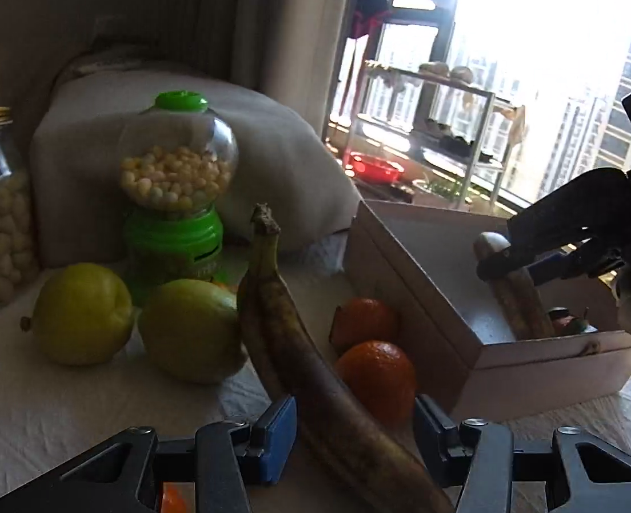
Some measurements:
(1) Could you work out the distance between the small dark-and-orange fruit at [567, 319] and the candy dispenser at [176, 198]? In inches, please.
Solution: 12.5
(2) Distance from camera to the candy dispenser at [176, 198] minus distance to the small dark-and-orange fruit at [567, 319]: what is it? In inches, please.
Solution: -1.7
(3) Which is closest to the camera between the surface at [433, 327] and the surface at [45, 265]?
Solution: surface at [433, 327]
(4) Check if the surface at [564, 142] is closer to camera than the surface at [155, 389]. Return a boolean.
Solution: false
